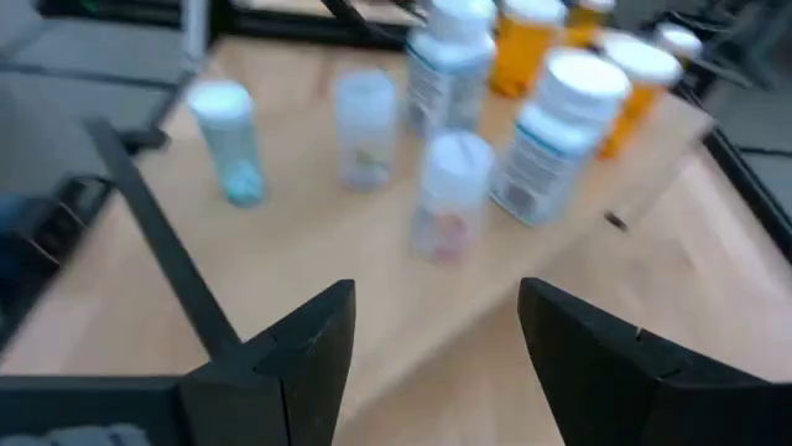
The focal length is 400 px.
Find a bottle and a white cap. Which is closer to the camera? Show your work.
Bottle: pixel (571, 110), depth ≈ 18.1 cm
White cap: pixel (647, 62), depth ≈ 23.4 cm
Compare the depths: 18.1 < 23.4
Closer: bottle
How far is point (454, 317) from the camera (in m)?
0.19
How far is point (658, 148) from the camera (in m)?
0.29
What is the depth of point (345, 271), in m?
0.20
